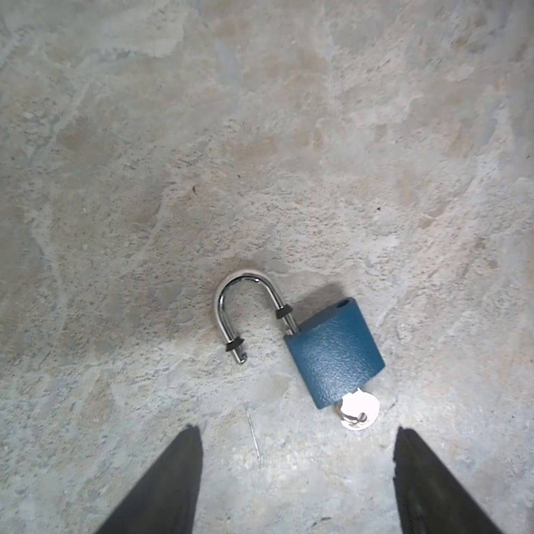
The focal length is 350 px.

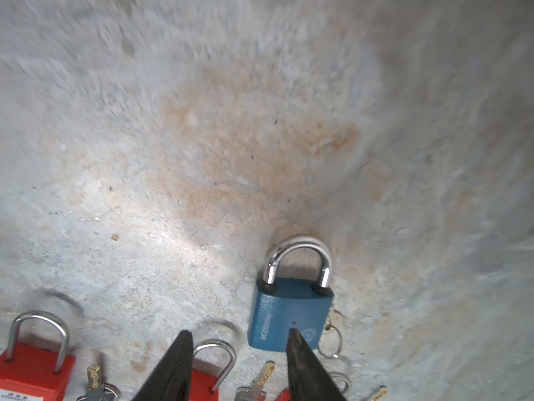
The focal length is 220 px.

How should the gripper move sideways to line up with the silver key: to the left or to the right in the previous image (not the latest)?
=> Right
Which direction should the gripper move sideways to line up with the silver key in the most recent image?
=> Left
